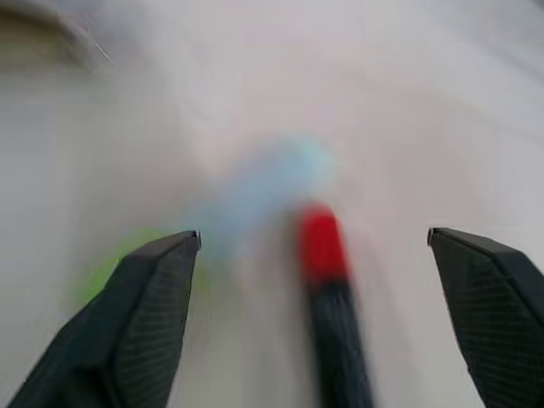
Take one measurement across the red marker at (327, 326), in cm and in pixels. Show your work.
Actual size: about 1.7 cm
Opposite edges: (311, 329), (356, 323)
Size in pixels = sqrt((356 - 311)^2 + (329 - 323)^2) = 45 px
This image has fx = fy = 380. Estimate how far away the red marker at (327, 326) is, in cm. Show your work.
Depth = focal length * actual size / size in pixels = 380 * 1.7 / 45 = 14.4 cm
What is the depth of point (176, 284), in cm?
8.2
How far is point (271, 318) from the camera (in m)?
0.142
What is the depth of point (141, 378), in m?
0.063
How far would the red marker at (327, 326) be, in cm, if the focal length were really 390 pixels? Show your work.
Depth = focal length * actual size / size in pixels = 390 * 1.7 / 45 = 14.7 cm
